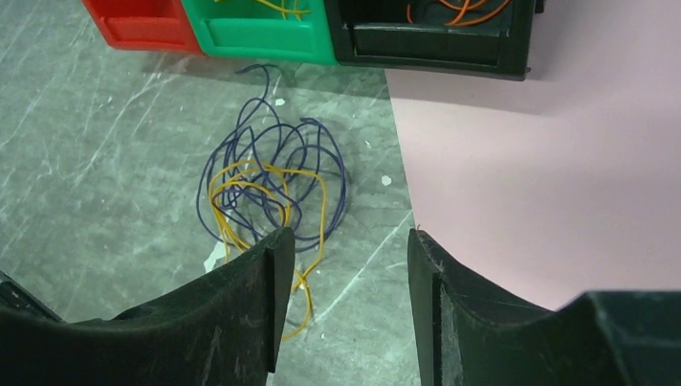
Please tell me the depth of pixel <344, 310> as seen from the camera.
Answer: ~0.282 metres
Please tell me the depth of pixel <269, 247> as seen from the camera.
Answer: ~0.120 metres
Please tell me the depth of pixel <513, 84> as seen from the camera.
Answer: ~0.252 metres
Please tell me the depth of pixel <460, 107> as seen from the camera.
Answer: ~0.265 metres
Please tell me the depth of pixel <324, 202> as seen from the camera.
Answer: ~0.278 metres
